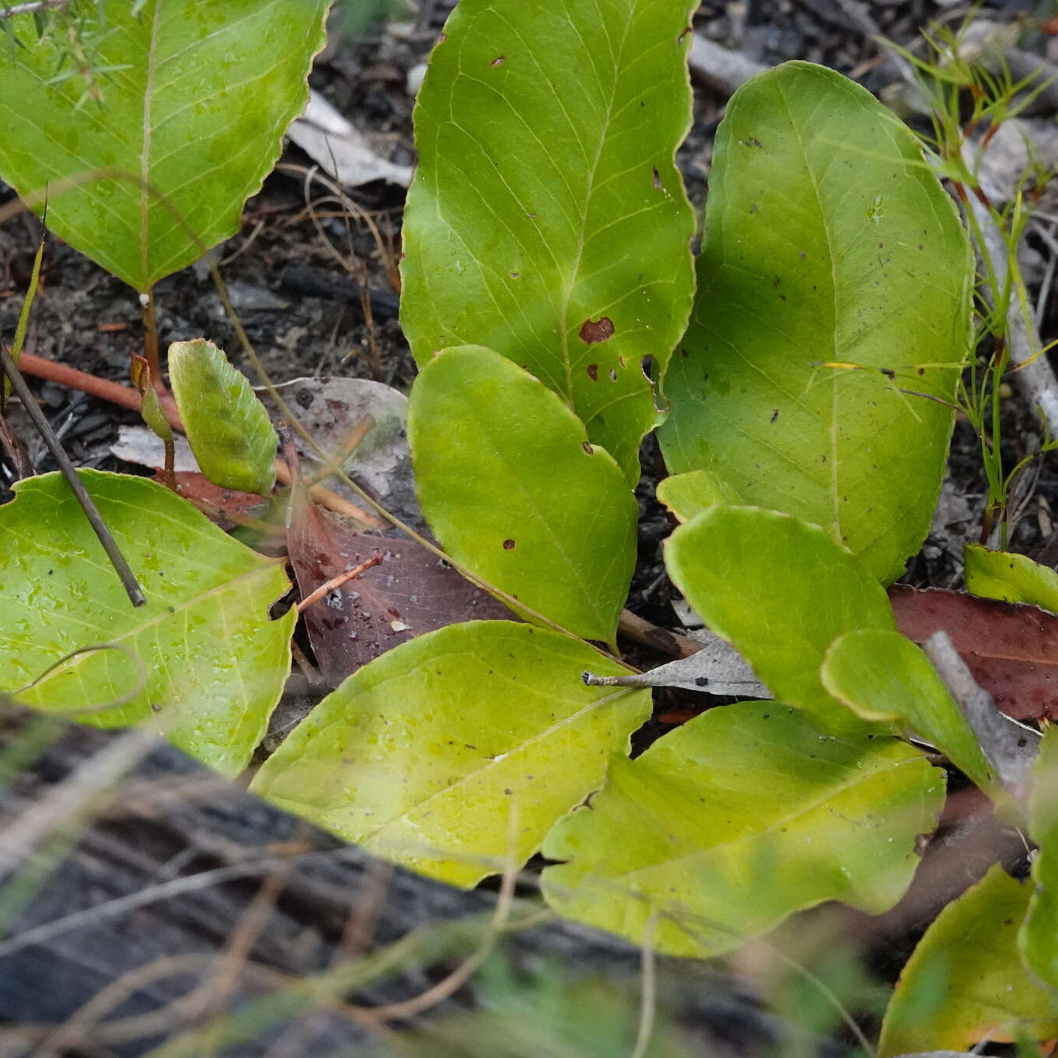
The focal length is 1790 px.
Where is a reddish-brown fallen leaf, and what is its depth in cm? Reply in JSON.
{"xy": [1025, 653], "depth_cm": 31.9}
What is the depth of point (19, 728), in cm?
25.2
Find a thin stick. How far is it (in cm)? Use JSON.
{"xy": [7, 357], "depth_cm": 33.2}
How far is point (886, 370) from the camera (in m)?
0.329
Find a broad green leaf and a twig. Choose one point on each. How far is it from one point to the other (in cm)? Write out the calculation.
Broad green leaf: pixel (818, 315), depth ≈ 33.1 cm
Twig: pixel (68, 378), depth ≈ 38.3 cm
Offset in the image plane ≈ 15.2 cm
Depth offset = 38.3 - 33.1 = 5.2 cm
Distance = √(offset in the image plane² + depth offset²) = √(15.2² + 5.2²) = 16.1 cm
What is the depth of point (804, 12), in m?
0.469
